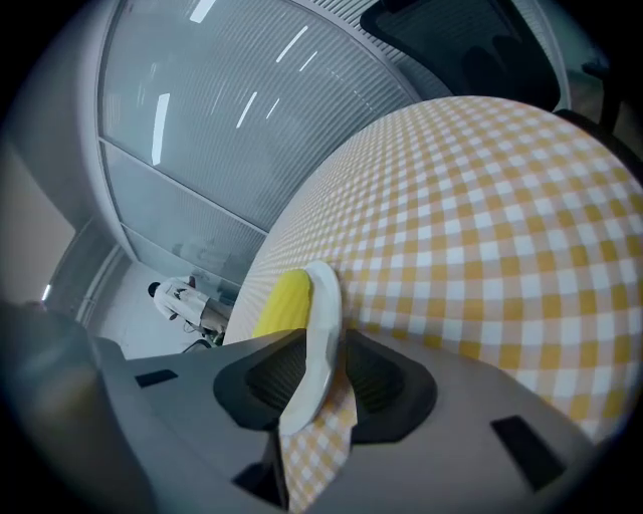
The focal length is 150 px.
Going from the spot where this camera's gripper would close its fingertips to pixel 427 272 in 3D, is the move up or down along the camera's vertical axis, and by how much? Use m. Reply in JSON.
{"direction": "up", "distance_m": 0.043}

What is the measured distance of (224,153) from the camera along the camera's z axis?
0.589 meters

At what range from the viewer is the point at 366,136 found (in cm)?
30.3

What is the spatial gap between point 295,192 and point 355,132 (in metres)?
0.408

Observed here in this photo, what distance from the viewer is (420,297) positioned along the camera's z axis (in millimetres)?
85

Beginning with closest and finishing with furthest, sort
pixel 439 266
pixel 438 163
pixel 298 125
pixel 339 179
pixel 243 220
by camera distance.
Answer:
pixel 439 266 → pixel 438 163 → pixel 339 179 → pixel 298 125 → pixel 243 220

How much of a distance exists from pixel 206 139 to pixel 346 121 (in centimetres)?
66.2

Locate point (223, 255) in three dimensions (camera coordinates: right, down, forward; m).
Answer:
(-0.894, -0.011, 1.240)

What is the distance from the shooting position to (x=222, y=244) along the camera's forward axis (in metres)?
1.123

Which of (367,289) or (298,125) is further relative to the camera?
(298,125)

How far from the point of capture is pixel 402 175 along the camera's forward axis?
0.483 feet

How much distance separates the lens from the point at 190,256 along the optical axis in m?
1.294

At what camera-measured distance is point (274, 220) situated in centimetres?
92.3

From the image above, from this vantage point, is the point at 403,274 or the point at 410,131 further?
the point at 410,131

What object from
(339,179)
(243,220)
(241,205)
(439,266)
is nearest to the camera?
(439,266)

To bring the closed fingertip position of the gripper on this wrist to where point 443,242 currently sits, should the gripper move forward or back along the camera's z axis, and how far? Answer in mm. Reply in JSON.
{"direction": "back", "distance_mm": 20}

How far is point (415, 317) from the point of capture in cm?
8.2

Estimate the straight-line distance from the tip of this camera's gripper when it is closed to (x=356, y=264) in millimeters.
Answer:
74

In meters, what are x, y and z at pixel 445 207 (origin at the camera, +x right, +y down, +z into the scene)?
(0.093, -0.037, 0.093)

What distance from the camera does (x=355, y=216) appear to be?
7.42 inches

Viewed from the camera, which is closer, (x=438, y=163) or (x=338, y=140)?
(x=438, y=163)

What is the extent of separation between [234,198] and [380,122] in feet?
2.753

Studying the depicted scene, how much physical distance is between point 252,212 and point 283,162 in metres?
0.386

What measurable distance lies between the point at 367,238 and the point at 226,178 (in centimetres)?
88.9

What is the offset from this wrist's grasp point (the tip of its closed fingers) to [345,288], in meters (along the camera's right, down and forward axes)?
(0.029, -0.022, 0.038)

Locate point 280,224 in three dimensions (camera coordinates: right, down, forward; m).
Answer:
(-0.166, -0.131, 0.594)

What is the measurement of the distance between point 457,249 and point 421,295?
0.037m
